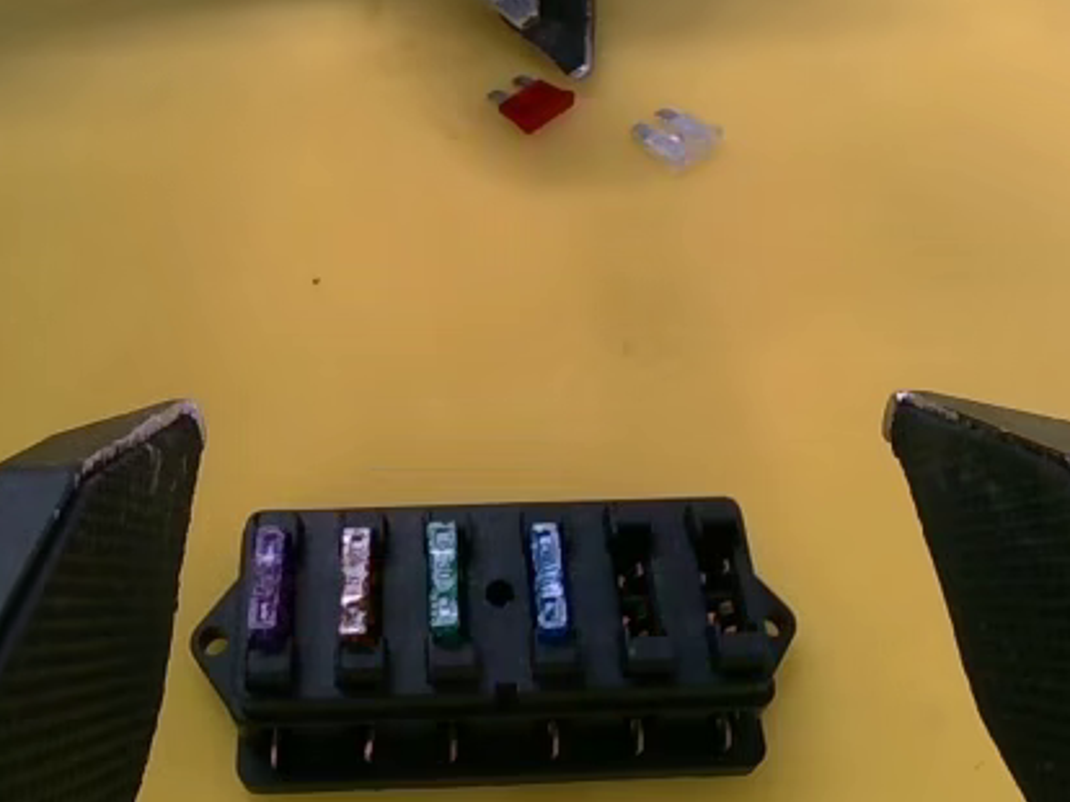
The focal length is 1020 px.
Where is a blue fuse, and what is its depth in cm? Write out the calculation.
Pixel: (551, 611)
Endpoints: (544, 522), (554, 644)
Size in pixels = sqrt((554 - 544)^2 + (644 - 522)^2) = 122 px
Real size: about 2.3 cm
Depth = focal length * real size / size in pixels = 1020 * 2.3 / 122 = 19.2 cm
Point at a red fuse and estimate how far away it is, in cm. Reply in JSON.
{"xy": [536, 102], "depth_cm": 27.9}
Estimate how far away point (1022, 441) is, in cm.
8.2
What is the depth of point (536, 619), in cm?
17.9
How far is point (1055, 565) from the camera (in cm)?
7.6
